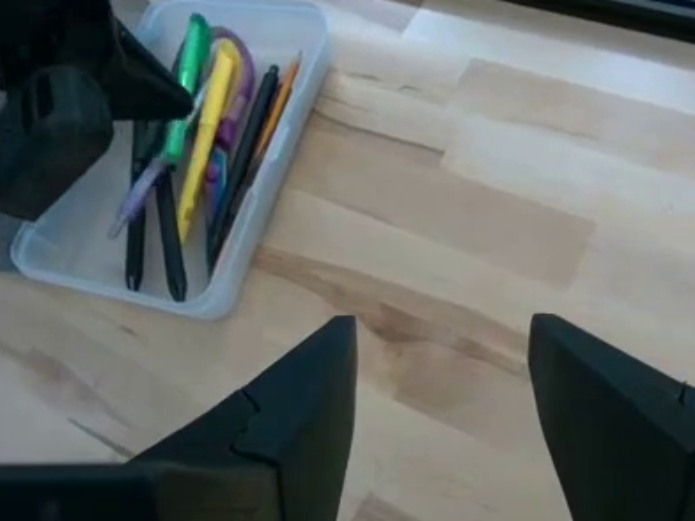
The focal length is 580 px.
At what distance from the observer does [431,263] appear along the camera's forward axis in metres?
0.319

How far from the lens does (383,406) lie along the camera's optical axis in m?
0.293

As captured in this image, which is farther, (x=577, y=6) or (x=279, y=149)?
(x=577, y=6)

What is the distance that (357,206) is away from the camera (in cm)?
34.6

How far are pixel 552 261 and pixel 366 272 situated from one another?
102 mm

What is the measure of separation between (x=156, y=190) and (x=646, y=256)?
0.286m

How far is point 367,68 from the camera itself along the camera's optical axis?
15.30 inches

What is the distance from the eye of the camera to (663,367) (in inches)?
10.44

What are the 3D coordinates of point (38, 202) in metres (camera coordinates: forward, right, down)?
(0.232, -0.118, -0.022)

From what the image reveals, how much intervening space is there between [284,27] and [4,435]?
0.987ft

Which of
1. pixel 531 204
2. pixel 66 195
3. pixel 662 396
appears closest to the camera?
pixel 662 396

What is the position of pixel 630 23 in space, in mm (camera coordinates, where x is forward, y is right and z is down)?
(351, 181, -152)

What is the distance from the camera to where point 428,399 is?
28.9 cm

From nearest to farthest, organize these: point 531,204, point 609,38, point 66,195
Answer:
point 531,204 < point 609,38 < point 66,195

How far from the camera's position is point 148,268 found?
35.8 cm

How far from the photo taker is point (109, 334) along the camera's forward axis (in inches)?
13.85

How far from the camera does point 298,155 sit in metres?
0.372

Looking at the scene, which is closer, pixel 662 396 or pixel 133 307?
pixel 662 396

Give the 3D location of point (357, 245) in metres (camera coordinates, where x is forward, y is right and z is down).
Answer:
(0.335, 0.006, -0.009)

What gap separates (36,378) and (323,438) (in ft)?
1.083

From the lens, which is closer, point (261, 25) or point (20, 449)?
point (20, 449)

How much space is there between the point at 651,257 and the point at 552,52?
15.2 cm
